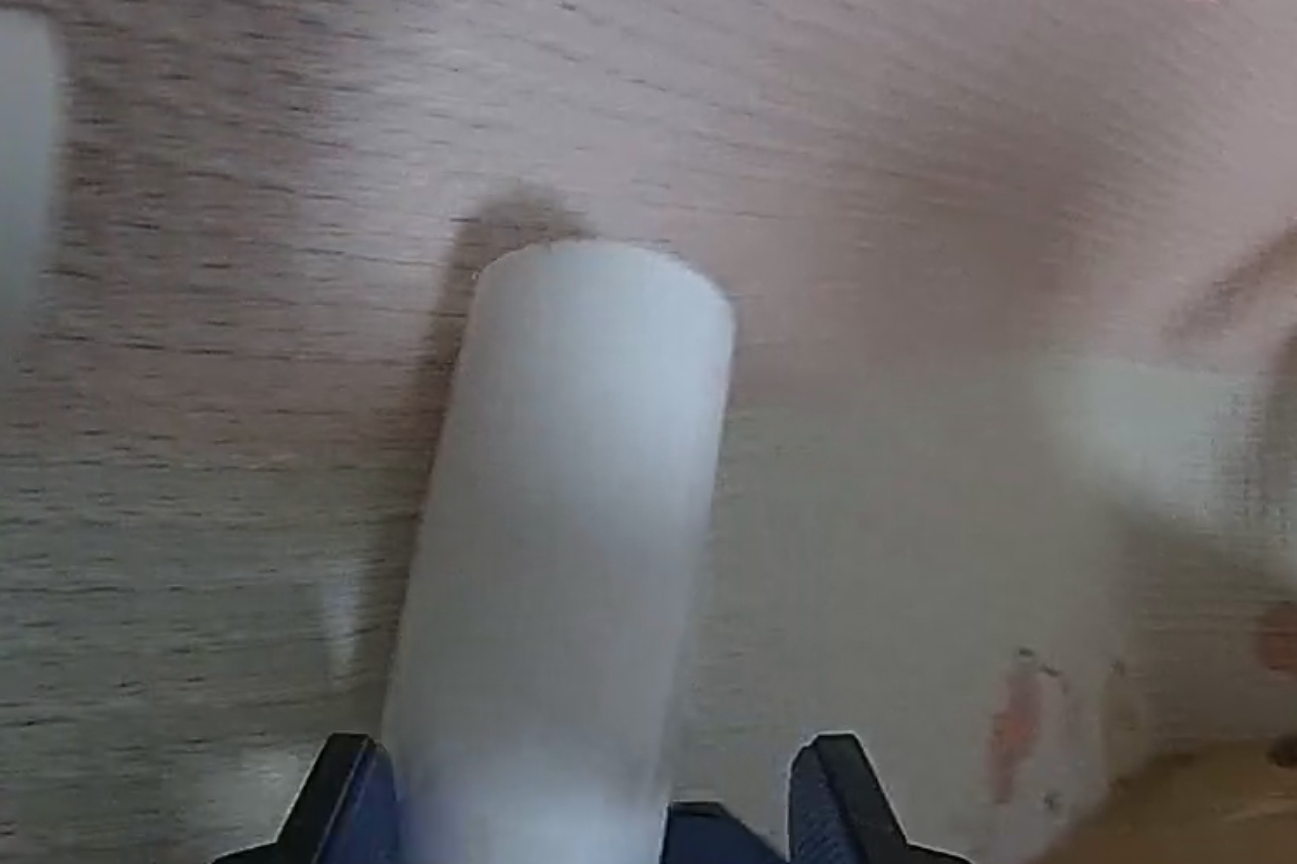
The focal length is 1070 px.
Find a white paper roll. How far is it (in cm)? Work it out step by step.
Position in the image: (581, 604)
Edges: (408, 586), (692, 630)
Size in pixels = √((692 - 408)² + (630 - 586)²) = 287 px
True size ≈ 3.9 cm
Depth = focal length × true size / size in pixels = 1070 × 3.9 / 287 = 14.5 cm
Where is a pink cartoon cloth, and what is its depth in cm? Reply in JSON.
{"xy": [807, 32], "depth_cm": 19.0}
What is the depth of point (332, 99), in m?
0.134
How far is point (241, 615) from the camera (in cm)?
13.6
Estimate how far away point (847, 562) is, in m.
0.261
